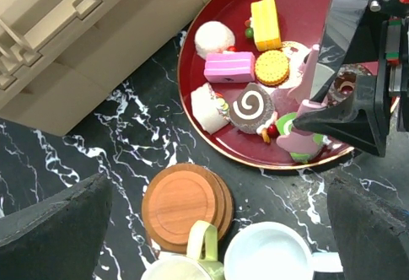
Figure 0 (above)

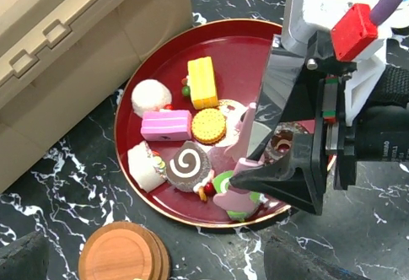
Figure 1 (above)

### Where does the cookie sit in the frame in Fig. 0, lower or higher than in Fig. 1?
higher

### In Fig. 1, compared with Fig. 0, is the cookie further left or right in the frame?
left

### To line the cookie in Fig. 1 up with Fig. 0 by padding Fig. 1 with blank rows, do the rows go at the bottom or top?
bottom

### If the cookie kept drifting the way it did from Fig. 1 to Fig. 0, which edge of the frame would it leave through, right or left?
right

